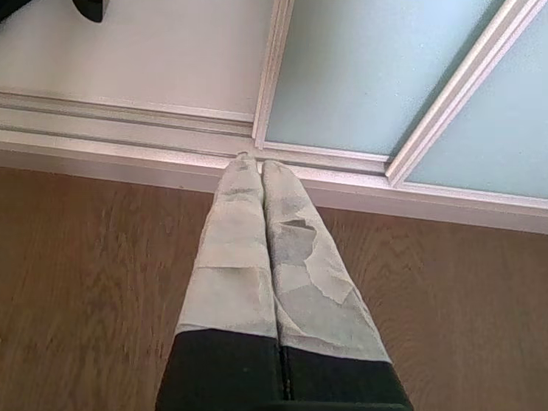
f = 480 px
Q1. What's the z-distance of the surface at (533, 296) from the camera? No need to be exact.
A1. 794 mm

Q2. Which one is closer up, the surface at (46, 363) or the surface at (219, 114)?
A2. The surface at (46, 363)

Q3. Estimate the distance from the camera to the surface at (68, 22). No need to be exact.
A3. 767 mm

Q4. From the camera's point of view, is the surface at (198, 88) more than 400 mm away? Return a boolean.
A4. True

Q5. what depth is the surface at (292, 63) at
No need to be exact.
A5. 553 mm

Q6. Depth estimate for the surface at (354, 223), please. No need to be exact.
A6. 783 mm

